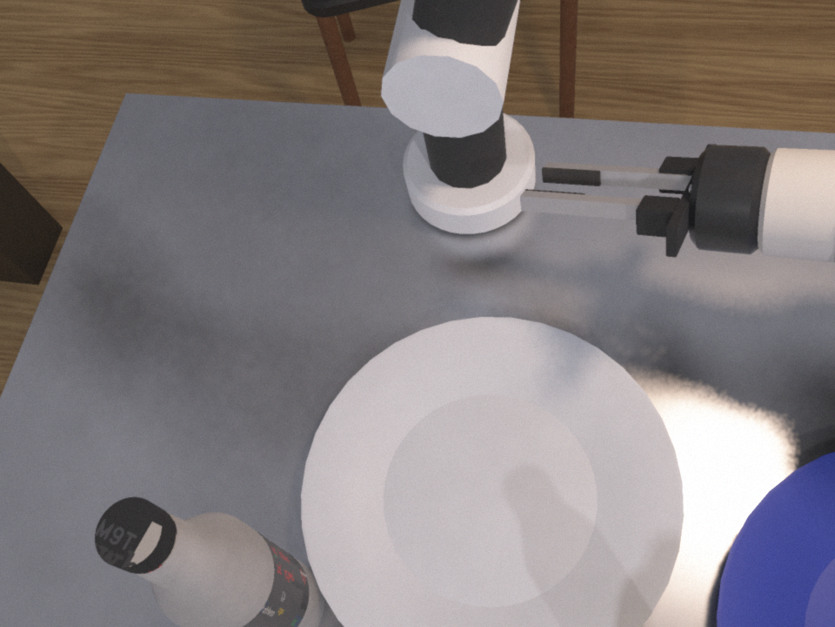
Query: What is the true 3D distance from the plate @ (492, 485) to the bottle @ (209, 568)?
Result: Just about 229 millimetres.
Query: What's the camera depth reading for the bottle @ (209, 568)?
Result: About 411 millimetres from the camera.
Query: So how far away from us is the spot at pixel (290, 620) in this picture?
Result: That's 506 millimetres.
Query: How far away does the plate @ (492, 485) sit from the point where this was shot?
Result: I'd estimate 581 millimetres.
